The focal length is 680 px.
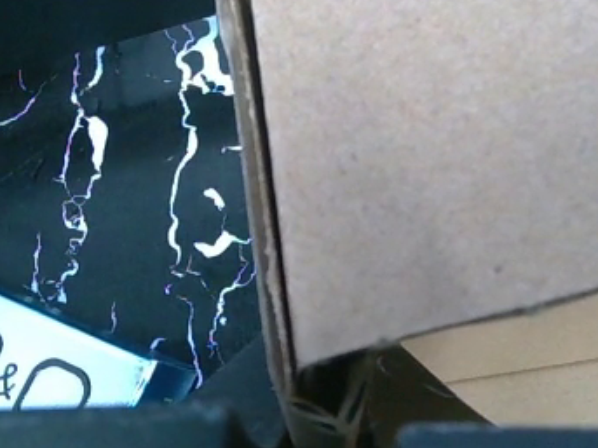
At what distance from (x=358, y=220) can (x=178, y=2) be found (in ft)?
0.717

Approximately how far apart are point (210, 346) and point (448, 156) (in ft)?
0.648

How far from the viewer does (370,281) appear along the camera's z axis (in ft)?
0.234

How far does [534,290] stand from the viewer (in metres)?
0.069

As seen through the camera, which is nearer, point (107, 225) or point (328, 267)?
point (328, 267)

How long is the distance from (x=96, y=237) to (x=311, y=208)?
0.227m

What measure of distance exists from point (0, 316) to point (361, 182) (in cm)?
19.9

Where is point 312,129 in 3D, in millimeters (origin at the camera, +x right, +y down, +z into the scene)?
(2, -11, 79)

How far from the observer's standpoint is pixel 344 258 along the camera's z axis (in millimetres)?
73

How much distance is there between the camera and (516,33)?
0.266 ft

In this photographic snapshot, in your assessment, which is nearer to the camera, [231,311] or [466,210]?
[466,210]

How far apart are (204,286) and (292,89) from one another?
19.5 cm

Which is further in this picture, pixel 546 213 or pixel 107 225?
pixel 107 225

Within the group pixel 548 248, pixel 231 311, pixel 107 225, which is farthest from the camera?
pixel 107 225

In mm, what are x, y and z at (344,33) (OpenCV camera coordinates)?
(6, -23, 83)

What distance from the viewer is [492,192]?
0.243ft

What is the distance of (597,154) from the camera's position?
2.93 inches

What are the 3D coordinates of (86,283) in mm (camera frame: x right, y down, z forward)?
(-85, 24, 280)

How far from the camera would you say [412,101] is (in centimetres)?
7.9

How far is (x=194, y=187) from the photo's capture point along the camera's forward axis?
0.284 m

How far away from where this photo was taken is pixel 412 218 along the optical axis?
0.243 ft

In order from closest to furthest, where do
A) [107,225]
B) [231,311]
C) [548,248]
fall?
[548,248] → [231,311] → [107,225]
